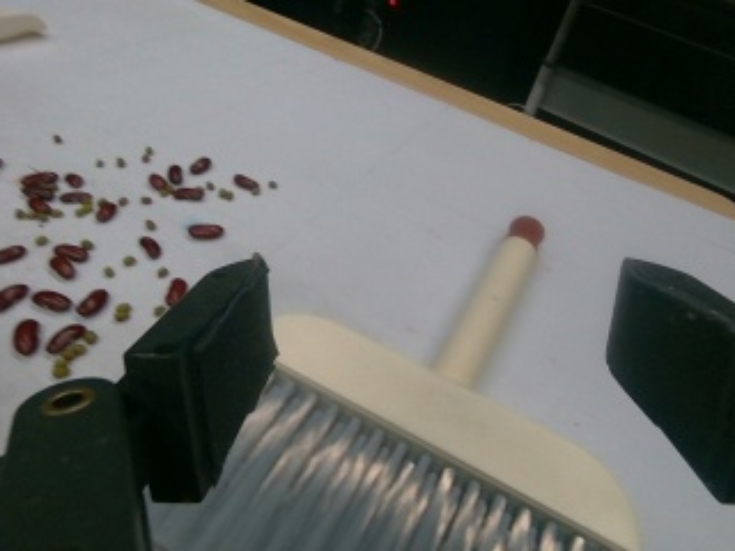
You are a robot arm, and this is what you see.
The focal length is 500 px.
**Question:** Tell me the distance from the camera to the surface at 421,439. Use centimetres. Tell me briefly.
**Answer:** Roughly 20.0 centimeters from the viewpoint.

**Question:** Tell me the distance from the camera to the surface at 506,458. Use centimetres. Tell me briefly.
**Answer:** Roughly 20.0 centimeters from the viewpoint.

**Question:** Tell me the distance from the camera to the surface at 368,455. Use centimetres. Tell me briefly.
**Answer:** Roughly 19.4 centimeters from the viewpoint.

